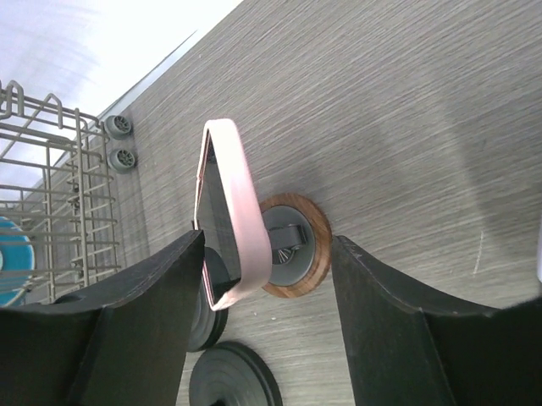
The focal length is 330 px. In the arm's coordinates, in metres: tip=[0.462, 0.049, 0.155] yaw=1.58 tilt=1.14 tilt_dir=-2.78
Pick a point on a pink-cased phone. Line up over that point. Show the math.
Pink-cased phone: at (251, 234)
Where the gripper would land: (266, 242)
Error right in the image ≈ 0.013 m (measured in the arm's xy plane; from this camera angle, the point appears left of the landing spot)
Error up in the image ≈ 0.002 m
Image right, in the arm's axes = (cos(yaw), sin(yaw)) = (cos(1.58), sin(1.58)) = (-0.009, 1.000)
Image up, in the arm's axes = (-sin(yaw), cos(yaw)) = (-1.000, -0.009)
Move = error right × image right + error up × image up = 0.013 × (-0.009, 1.000) + 0.002 × (-1.000, -0.009) = (-0.002, 0.013) m
New position = tip + move = (0.462, 0.049) + (-0.002, 0.013) = (0.460, 0.062) m
Length of the move = √((-0.002)² + 0.013²) = 0.013 m
Lined up before the move (within 0.02 m)? 0.013 < 0.02, so yes
